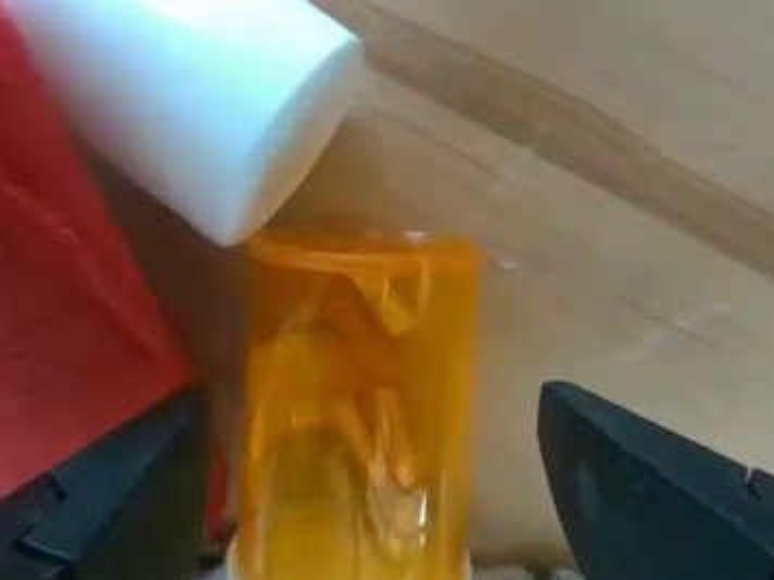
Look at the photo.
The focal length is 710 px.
What is the orange bottle near column 357, row 435's position relative to the fingertips, in the tool frame (mm)? Positive means right and down and forward.
Answer:
(-6, 4, 4)
